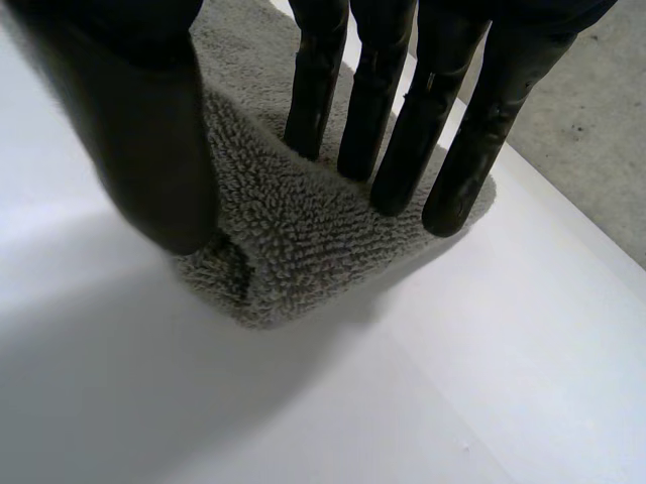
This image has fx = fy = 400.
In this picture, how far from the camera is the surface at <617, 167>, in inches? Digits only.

21.3

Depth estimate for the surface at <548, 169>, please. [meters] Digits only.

0.590

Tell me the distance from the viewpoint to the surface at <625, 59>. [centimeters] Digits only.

50.9

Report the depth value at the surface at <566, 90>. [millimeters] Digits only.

554

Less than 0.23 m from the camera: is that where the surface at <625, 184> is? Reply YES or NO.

NO

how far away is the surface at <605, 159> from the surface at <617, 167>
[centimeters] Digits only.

1.8

